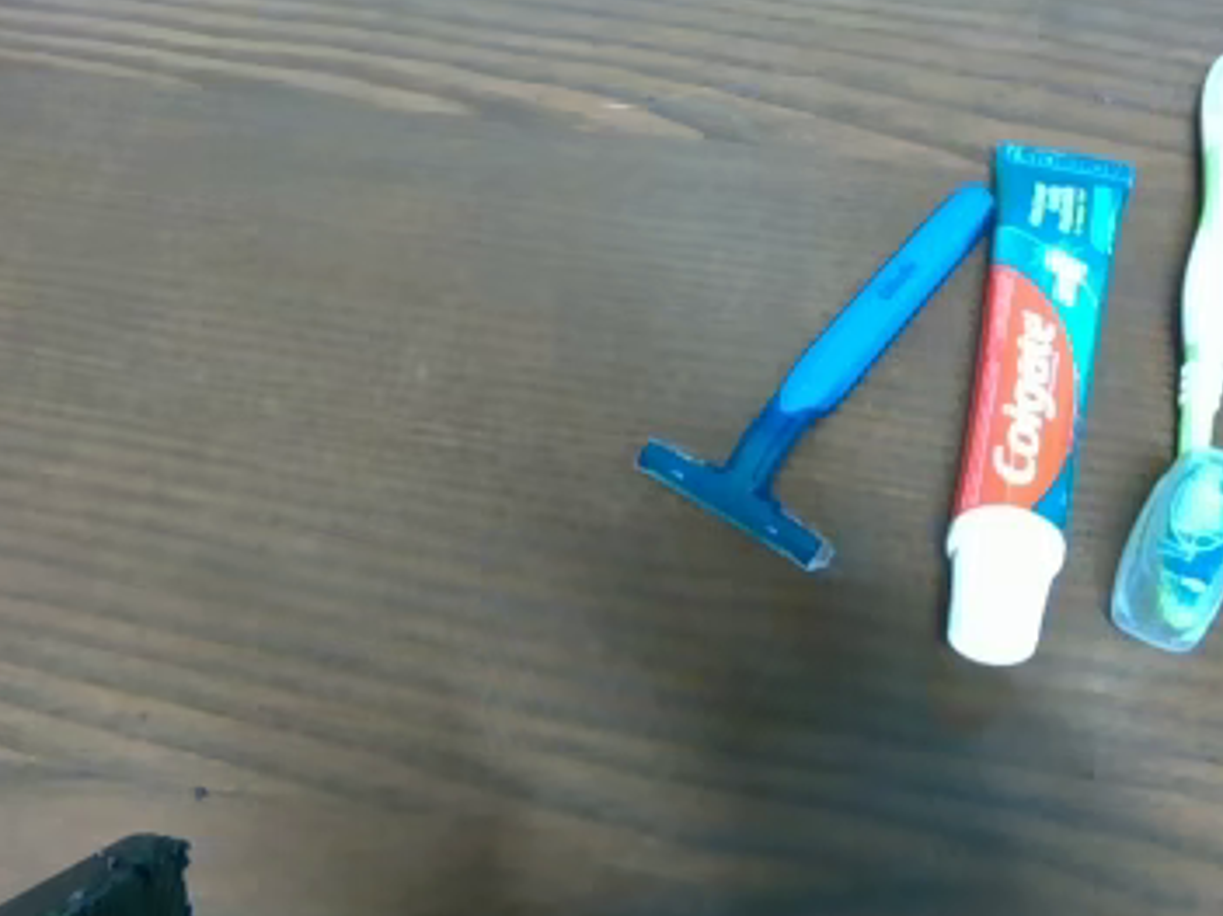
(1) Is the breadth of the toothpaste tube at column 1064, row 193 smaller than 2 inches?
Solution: Yes.
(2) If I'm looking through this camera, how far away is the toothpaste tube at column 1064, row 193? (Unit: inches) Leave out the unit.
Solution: 10.8
